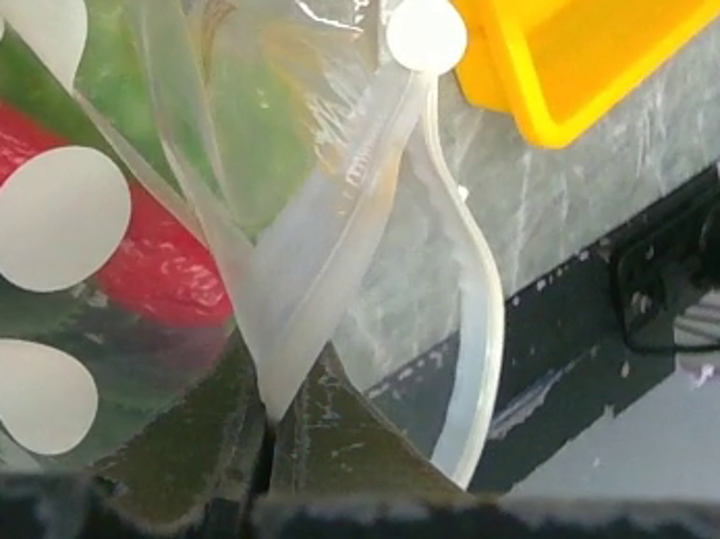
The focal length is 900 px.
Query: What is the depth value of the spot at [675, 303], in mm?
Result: 599 mm
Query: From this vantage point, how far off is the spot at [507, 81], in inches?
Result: 15.6 in
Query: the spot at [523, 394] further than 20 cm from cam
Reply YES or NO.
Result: YES
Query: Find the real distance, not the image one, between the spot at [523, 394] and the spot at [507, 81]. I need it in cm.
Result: 21.1 cm
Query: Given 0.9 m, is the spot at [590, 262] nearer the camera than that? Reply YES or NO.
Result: YES
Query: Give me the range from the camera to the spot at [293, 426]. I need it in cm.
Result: 9.4 cm
